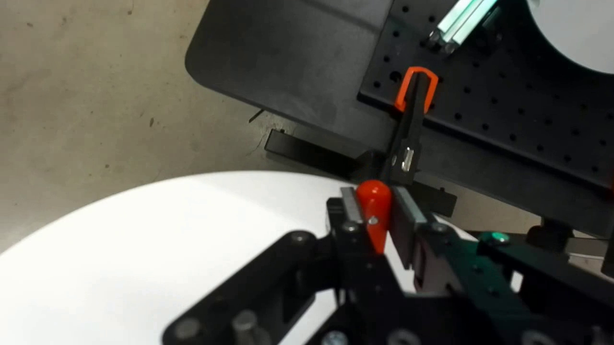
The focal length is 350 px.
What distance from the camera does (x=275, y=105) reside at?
316 mm

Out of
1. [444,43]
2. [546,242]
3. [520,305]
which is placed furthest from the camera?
[546,242]

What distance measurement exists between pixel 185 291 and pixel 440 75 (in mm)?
341

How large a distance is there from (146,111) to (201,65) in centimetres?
92.0

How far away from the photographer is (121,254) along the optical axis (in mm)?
386

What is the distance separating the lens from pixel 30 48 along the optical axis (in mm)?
1149

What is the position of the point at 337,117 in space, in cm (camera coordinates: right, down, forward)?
(2.8, -5.0, 31.8)

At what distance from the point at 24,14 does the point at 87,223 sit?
1189 mm

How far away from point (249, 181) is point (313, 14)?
0.190 m

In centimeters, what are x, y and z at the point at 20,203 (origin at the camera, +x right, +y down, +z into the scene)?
(-88.0, 9.7, 108.7)

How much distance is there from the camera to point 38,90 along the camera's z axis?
1.131 m

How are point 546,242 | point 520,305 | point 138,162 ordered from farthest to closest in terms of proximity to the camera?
1. point 138,162
2. point 546,242
3. point 520,305

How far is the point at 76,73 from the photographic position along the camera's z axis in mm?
1144

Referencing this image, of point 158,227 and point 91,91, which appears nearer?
point 158,227

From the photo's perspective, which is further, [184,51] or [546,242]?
[184,51]

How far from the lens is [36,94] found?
1129 mm

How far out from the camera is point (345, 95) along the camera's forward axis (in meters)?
0.321

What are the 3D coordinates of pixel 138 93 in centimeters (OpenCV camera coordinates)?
(-54.3, -25.6, 114.0)

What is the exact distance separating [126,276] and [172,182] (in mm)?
113

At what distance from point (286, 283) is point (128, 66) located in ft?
4.132

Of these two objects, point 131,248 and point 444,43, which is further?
point 131,248

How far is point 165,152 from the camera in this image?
3.671ft

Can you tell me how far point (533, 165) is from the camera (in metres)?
0.319
